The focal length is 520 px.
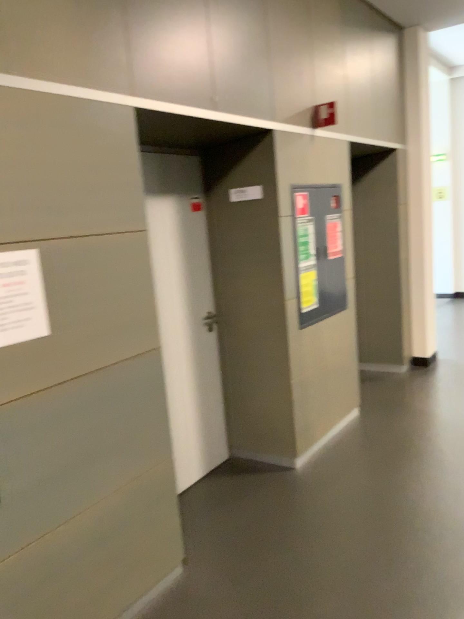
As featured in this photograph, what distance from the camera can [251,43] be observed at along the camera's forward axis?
2744mm

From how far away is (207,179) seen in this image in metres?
3.22

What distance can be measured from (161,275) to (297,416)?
1.23 metres

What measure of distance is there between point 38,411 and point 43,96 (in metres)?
1.06

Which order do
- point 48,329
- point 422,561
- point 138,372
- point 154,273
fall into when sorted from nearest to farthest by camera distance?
point 48,329 < point 138,372 < point 422,561 < point 154,273

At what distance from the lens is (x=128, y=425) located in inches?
82.4

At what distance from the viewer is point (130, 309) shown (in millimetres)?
2084

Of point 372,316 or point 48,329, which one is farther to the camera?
point 372,316

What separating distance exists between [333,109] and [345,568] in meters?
2.76

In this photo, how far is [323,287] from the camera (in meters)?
3.52

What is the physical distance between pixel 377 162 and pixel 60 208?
143 inches

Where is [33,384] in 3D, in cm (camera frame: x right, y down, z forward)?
(-66, 27, 174)

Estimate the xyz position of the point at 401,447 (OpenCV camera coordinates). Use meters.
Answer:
(1.13, 0.96, 3.44)

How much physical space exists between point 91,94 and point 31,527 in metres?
1.53

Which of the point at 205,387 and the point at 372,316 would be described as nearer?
the point at 205,387

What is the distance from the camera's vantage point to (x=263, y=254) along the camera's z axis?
317 centimetres

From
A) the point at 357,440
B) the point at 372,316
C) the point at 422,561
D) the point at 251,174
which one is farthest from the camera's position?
the point at 372,316

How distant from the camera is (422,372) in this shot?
4.94 metres

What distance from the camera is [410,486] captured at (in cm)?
297

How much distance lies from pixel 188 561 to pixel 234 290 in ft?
5.20

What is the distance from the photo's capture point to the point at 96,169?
193 centimetres

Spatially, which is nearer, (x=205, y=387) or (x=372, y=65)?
(x=205, y=387)

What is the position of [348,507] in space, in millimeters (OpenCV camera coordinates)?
(634, 1110, 2812)
